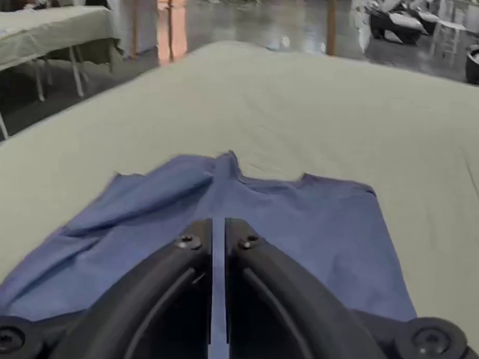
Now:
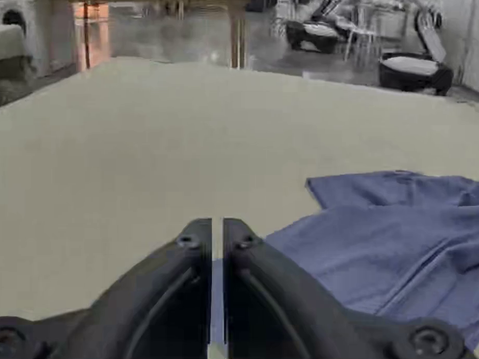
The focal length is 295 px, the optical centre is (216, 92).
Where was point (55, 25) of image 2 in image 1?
[140, 8]
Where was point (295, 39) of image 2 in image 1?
[379, 29]
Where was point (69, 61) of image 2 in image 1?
[153, 44]
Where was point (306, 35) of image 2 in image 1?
[391, 25]
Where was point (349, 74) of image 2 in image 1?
[433, 69]
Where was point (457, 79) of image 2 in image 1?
out of view
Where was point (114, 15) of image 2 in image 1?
[190, 0]
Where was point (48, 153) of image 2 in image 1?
[178, 148]
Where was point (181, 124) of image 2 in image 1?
[317, 119]
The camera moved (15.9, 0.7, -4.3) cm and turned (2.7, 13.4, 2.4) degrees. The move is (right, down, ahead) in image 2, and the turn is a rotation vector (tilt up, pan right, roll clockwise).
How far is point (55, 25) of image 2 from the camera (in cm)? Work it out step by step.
In image 1: (140, 8)
Lens distortion: too large to triangulate
Depth by eye ≈ 229.8 cm
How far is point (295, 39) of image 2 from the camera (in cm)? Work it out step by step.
In image 1: (379, 29)
Lens distortion: too large to triangulate
Depth by eye ≈ 371.8 cm
